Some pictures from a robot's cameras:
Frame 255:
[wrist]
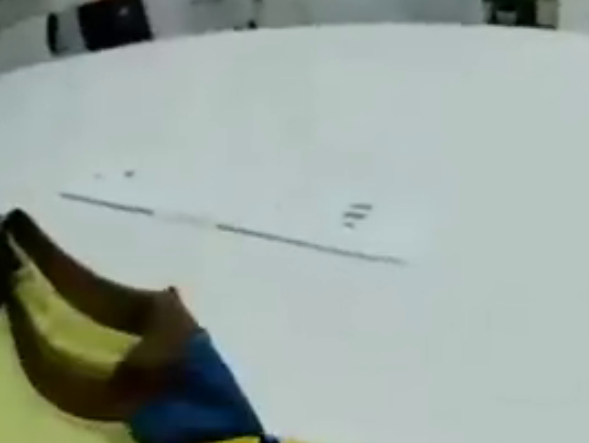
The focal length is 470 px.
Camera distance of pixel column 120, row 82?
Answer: 73.2 cm
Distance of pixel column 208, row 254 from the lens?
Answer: 26.6 cm
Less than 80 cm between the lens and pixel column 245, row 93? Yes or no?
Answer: yes
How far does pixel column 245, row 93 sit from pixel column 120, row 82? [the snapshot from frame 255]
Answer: 32.9 cm
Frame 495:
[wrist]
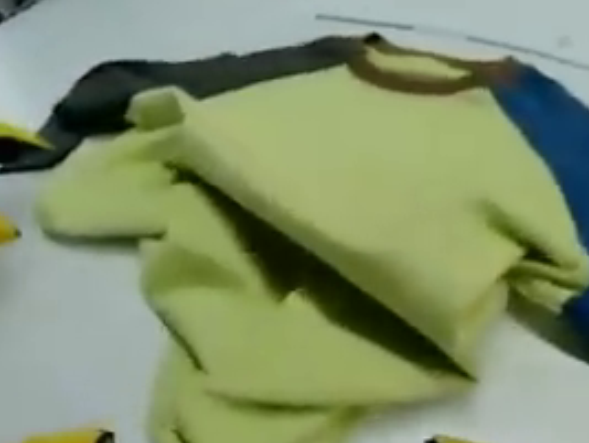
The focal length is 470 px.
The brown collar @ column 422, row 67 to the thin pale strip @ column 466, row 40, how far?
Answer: 7.5 cm
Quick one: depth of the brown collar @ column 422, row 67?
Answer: 31.8 cm
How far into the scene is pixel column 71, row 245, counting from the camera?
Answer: 25.4 cm
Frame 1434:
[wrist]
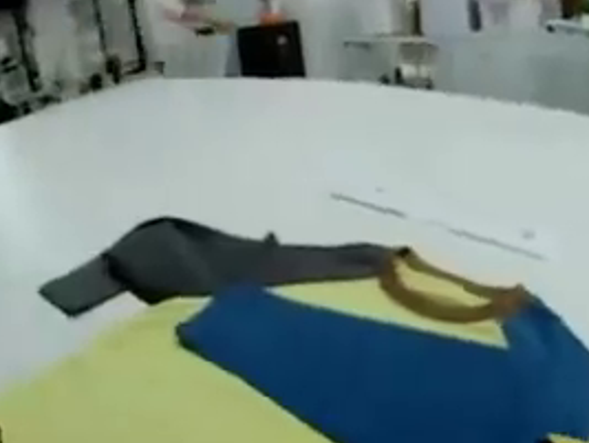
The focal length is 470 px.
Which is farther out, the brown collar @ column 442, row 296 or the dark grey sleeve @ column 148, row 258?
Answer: the dark grey sleeve
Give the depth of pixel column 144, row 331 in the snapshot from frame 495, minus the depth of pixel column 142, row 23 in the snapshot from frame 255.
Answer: -221.3 cm
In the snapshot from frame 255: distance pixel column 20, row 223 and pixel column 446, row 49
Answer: 55.9 cm
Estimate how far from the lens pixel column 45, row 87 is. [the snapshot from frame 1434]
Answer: 473.0 cm
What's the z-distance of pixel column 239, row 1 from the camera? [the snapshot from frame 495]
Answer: 59.2 cm
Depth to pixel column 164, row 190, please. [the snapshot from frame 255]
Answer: 34.3 cm
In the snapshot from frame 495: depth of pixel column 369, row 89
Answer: 30.7 cm
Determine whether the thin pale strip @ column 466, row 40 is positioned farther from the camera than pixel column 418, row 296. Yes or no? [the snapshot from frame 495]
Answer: yes
